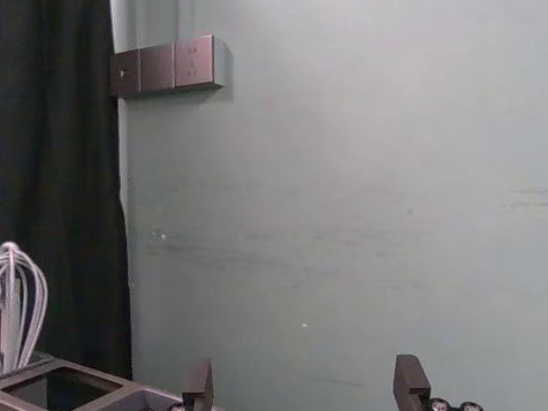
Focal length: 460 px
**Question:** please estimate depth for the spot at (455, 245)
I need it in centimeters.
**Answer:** About 67.4 centimeters

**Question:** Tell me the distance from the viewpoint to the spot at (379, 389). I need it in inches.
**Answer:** About 29.0 inches

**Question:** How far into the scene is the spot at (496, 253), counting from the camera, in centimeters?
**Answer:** About 64.8 centimeters

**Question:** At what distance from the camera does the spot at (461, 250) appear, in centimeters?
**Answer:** About 67.0 centimeters

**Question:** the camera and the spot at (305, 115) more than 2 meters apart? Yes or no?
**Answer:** No

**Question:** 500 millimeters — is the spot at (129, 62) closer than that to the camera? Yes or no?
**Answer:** No

